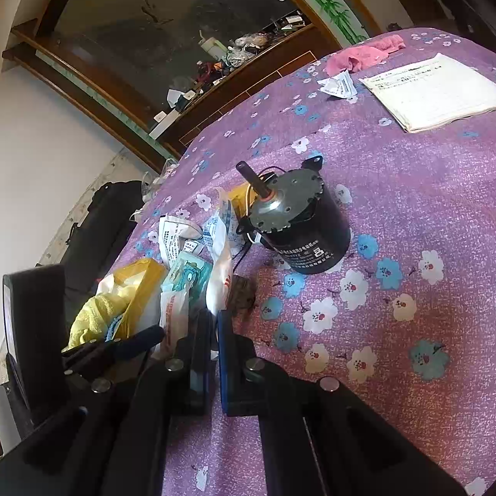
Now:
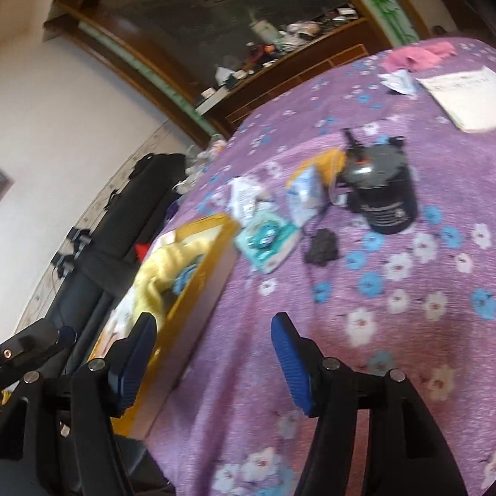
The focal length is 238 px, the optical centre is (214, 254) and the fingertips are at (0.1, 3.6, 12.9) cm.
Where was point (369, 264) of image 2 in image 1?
[286, 313]
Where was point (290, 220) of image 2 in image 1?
[210, 262]
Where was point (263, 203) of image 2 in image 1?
[189, 242]
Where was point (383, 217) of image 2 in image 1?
[300, 258]
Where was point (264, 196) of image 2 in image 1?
[191, 233]
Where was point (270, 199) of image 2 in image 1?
[197, 236]
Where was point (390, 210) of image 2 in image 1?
[306, 250]
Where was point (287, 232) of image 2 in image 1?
[204, 276]
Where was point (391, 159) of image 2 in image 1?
[305, 188]
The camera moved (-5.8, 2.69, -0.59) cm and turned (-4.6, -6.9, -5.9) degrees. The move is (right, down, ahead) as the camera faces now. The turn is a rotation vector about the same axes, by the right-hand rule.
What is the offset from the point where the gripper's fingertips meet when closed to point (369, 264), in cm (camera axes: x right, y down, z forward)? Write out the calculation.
Match in image 1: (286, 313)
Lens distortion: too large to triangulate
Estimated depth ≈ 16.1 cm
Right of the camera ≈ 12.4 cm
Down from the camera ≈ 0.9 cm
From the fingertips = (right, down, depth) − fingertips = (12.4, 0.9, 16.1) − (0.1, 3.6, 12.9) = (12.3, -2.7, 3.2) cm
Between the fingers? no
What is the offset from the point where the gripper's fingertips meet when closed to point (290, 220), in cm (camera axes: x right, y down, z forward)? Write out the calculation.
Match in image 1: (210, 262)
Lens distortion: small
Corrected for the turn = (210, 262) rotated by (4.6, 6.9, 5.9) degrees = (239, 244)
Disparity in x = 239 − 290 = -51 px
Pixels from centre = 239 − 214 = 25 px
Depth = (focal length × move right − pixels from centre × move ahead) ÷ disparity = (238 × (-5.8) − 25 × (-0.59)) ÷ (-51) = (-1380.4 − (-14.75)) ÷ (-51) = -1365.65 ÷ (-51) = 26.8 cm
Right of the camera ≈ 9.0 cm
Down from the camera ≈ -3.9 cm
From the fingertips = (right, down, depth) − fingertips = (9.0, -3.9, 26.8) − (0.1, 3.6, 12.9) = (8.9, -7.5, 13.9) cm
Between the fingers? no
